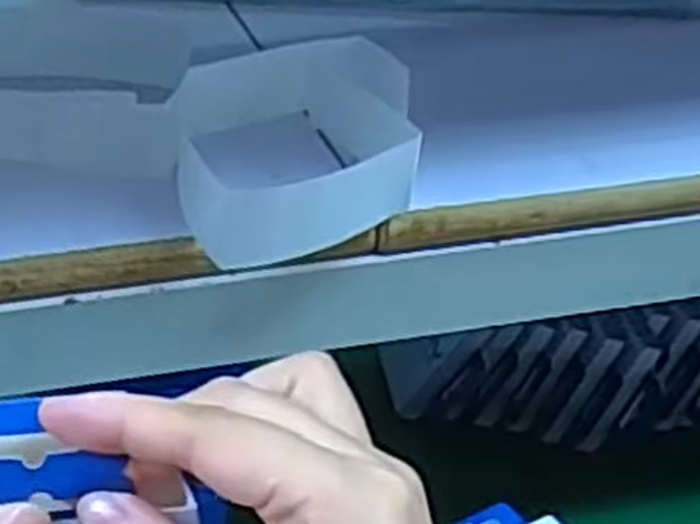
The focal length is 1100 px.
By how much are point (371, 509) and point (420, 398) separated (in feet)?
1.309

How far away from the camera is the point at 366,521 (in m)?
0.234

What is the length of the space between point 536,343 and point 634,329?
1.93 inches

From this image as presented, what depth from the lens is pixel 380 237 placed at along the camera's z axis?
39.1 centimetres

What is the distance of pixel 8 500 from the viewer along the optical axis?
262 millimetres

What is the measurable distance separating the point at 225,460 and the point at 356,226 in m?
0.149

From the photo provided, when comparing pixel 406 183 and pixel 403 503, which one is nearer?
pixel 403 503

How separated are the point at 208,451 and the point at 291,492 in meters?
0.021

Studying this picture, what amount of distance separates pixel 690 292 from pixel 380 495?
0.256m

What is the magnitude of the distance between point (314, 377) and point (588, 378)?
1.188ft

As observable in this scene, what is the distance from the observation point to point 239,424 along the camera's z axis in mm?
247

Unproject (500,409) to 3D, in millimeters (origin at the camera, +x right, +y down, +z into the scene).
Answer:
(83, 84, 637)

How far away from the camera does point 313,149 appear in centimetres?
43.1

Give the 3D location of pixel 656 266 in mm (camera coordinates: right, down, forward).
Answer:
(116, 3, 455)

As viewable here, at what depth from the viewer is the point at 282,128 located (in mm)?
436

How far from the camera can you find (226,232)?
0.350 metres

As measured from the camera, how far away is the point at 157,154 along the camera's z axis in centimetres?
38.6

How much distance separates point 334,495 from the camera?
0.235m

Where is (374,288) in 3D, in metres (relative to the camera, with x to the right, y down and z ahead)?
(0.009, 0.011, 0.445)
